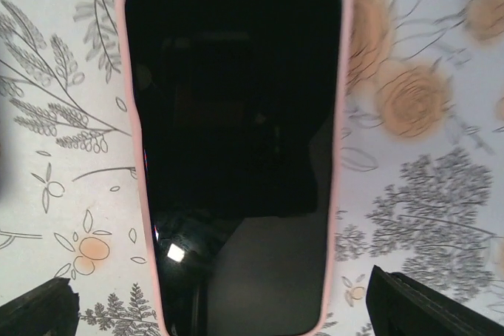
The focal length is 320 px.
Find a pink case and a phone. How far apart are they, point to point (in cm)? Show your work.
Pink case: pixel (346, 24), depth ≈ 10.9 cm
Phone: pixel (235, 70), depth ≈ 11.0 cm
Gap in the image plane ≈ 4.1 cm
Depth gap = 11.0 − 10.9 = 0.1 cm
Distance = √(gap in the image plane² + depth gap²) = √(4.1² + 0.1²) = 4.1 cm
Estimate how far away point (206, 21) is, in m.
0.104
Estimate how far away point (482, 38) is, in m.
0.119
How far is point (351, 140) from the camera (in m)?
0.129
